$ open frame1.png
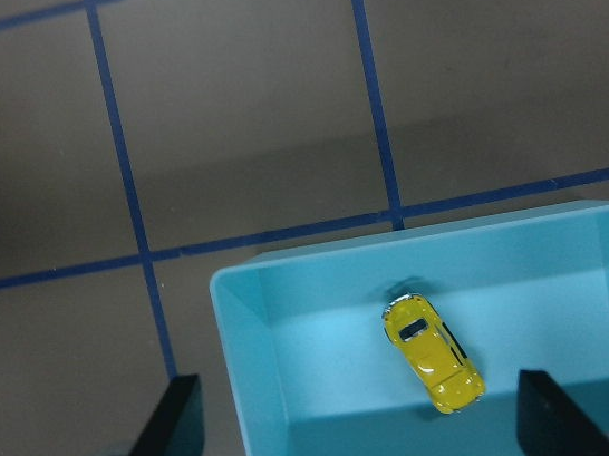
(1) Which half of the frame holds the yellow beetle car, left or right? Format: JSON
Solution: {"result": "right"}
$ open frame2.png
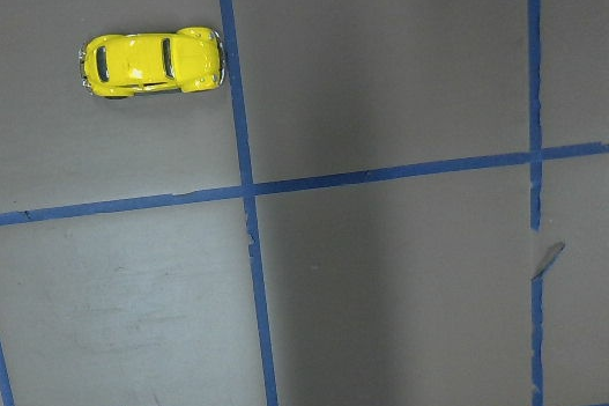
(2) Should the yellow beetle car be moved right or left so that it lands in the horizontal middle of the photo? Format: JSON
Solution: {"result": "right"}
